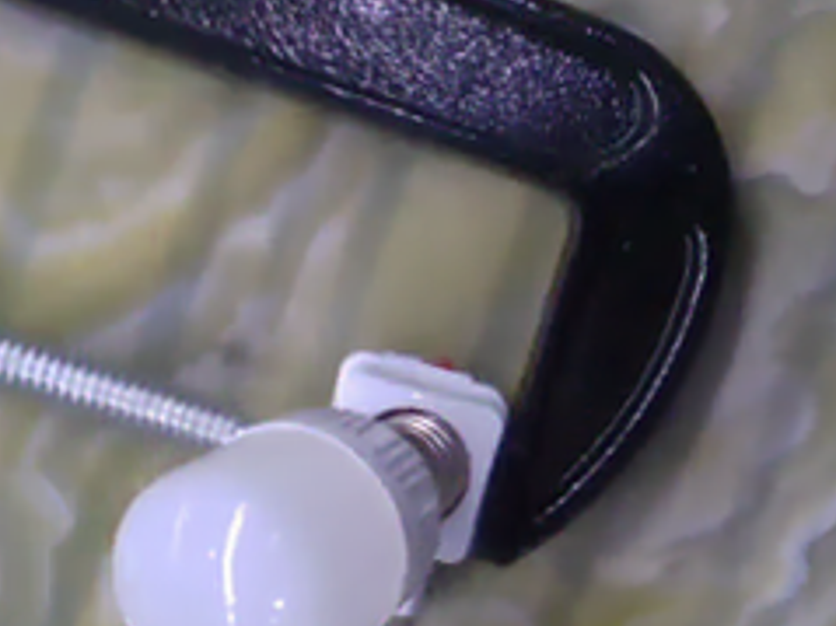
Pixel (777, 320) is 0 centimeters above the table.
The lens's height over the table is 41 centimeters.
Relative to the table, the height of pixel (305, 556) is 11 centimeters.
